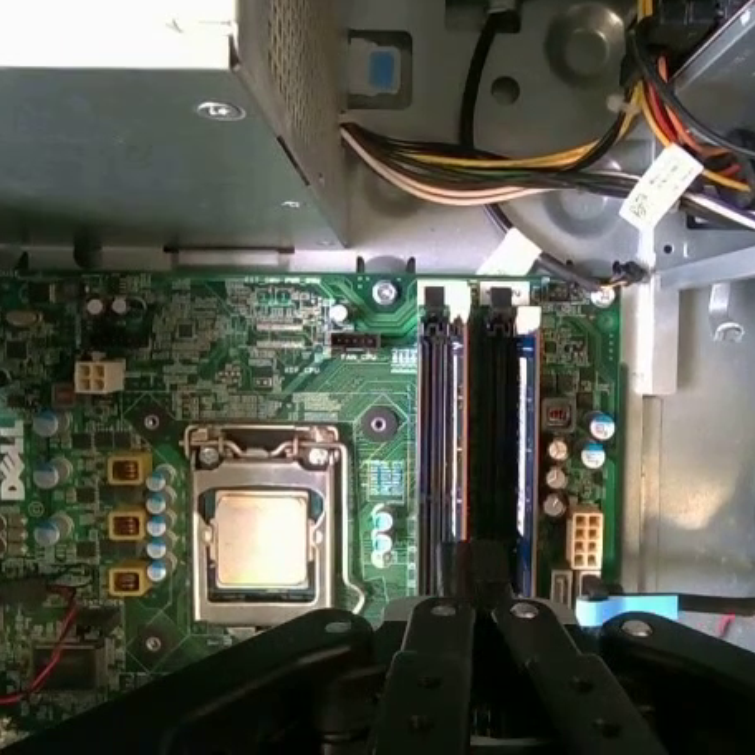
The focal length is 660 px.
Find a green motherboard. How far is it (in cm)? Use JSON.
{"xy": [158, 466], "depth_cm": 21.5}
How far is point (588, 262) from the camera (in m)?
0.225
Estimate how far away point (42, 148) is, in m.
0.104
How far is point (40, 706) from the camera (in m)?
0.218
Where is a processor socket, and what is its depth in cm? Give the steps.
Position in the image: (269, 482)
Opposite edges: (192, 525), (333, 525)
Span in the image = 333 - 192 = 141 px
True span: about 4.6 cm
Distance = focal length * true span / span in the image = 660 * 4.6 / 141 = 21.5 cm
